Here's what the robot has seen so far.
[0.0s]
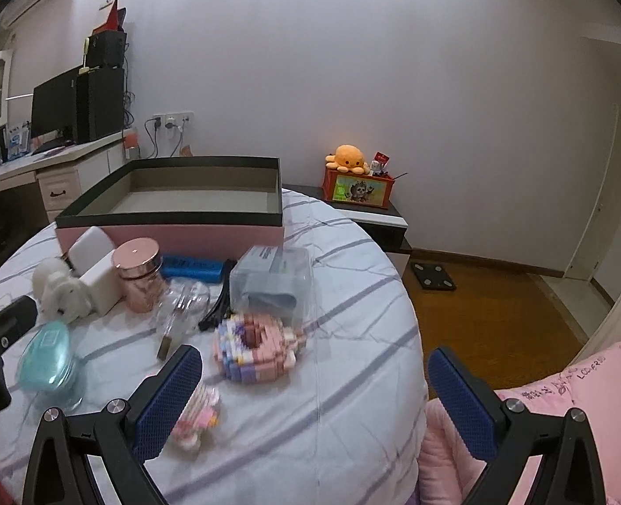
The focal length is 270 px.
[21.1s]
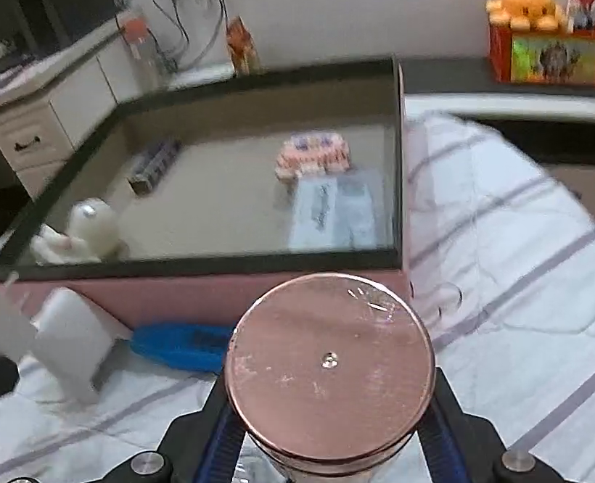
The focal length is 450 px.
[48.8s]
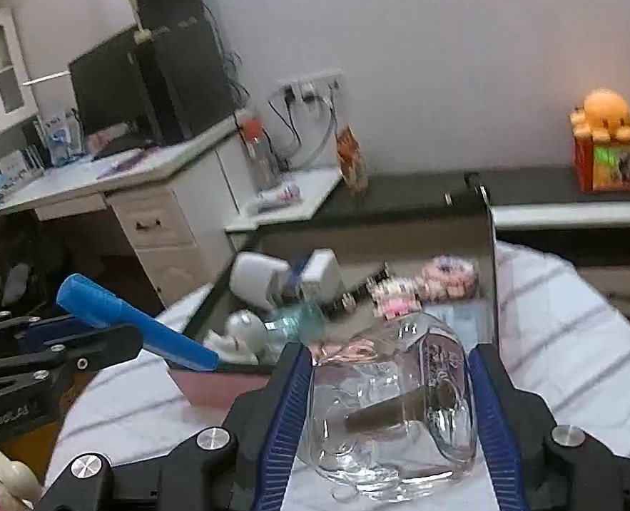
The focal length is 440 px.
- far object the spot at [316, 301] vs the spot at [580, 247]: spot at [580, 247]
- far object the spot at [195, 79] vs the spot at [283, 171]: spot at [283, 171]
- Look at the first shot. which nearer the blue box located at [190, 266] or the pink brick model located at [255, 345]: pink brick model
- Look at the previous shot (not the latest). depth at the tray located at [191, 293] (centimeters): 22.6
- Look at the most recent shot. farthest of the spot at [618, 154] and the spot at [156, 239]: spot at [156, 239]
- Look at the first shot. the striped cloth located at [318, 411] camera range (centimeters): 14.9
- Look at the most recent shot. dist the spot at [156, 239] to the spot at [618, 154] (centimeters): 139.1
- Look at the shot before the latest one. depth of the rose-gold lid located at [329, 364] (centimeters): 9.3
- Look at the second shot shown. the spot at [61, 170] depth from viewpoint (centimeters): 34.2
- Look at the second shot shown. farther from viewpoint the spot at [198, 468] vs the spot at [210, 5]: spot at [210, 5]
